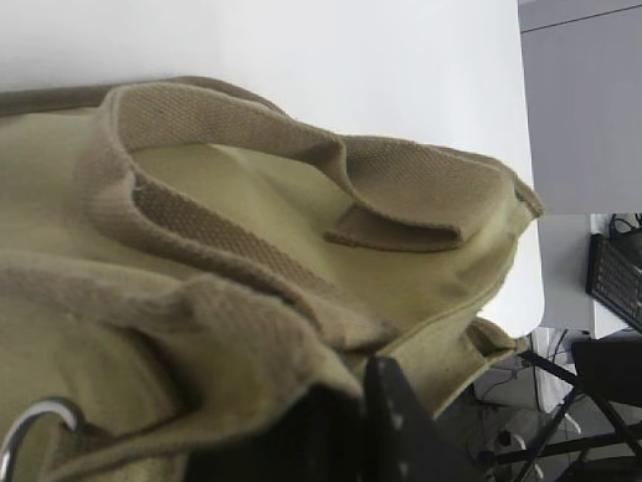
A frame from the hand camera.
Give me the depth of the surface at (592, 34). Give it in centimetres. I'd say 79.8 centimetres.
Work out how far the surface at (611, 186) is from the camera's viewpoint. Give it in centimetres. Somewhere near 84.9 centimetres.
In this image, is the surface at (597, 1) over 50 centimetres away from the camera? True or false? True.
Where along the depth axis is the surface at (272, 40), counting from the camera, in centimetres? I'd estimate 32.8 centimetres.
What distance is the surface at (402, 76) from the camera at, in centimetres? Close to 43.2 centimetres.
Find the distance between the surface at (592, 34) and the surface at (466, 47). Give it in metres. Looks like 0.398 metres.
